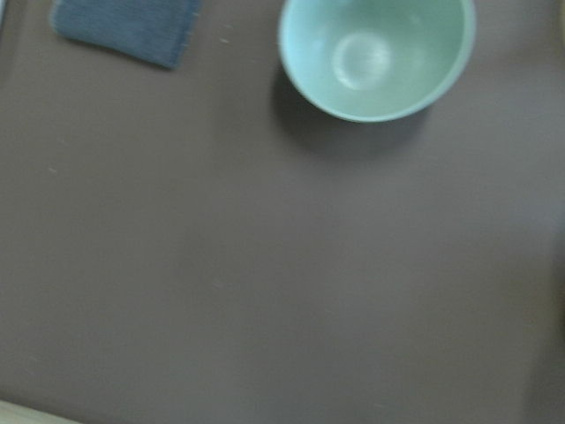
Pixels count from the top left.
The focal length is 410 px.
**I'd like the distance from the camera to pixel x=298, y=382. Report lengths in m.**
Estimated at 0.361m.

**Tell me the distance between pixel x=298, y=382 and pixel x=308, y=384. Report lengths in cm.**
The distance is about 0.9cm.

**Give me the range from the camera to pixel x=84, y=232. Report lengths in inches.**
It's roughly 14.9in from the lens.

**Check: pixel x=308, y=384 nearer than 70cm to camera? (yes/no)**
yes

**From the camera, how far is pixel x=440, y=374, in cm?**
The depth is 35.4cm.

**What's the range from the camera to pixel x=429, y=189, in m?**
Depth: 0.358m.

